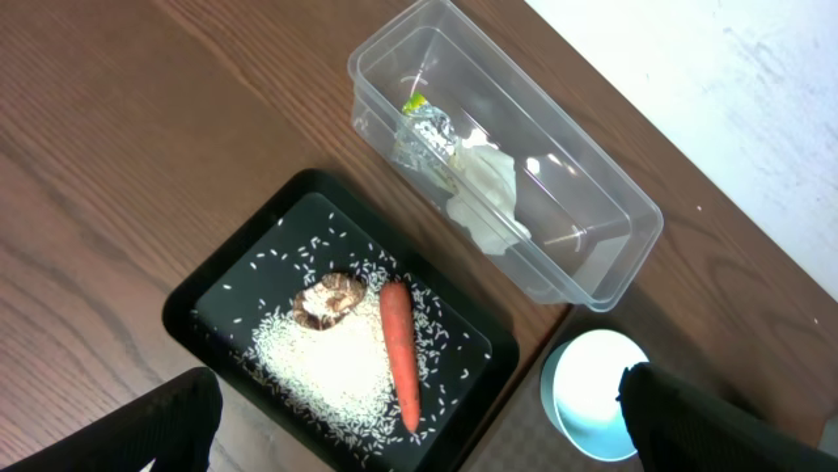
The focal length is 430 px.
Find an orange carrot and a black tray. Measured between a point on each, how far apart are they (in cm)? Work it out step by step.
Orange carrot: pixel (397, 314), depth ≈ 38.8 cm
Black tray: pixel (214, 314), depth ≈ 37.0 cm
Gap in the image plane ≈ 16.0 cm
Depth gap = 38.8 − 37.0 = 1.8 cm
Straight-line distance = √(gap in the image plane² + depth gap²) = √(16.0² + 1.8²) = 16.1 cm
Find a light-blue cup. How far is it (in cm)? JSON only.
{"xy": [585, 365], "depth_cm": 45.2}
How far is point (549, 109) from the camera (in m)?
0.416
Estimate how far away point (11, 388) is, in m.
0.324
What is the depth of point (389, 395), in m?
0.395
